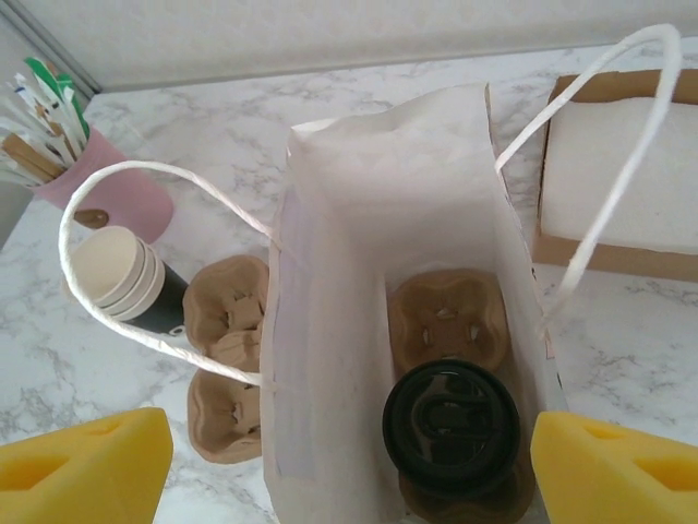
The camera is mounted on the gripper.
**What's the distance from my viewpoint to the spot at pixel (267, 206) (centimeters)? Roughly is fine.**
58

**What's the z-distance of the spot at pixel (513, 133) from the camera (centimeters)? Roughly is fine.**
52

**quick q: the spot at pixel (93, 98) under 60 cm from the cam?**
no

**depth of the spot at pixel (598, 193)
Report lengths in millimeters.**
437

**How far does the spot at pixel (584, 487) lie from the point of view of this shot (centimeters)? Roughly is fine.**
7

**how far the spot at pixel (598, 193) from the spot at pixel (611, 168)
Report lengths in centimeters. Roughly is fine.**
3

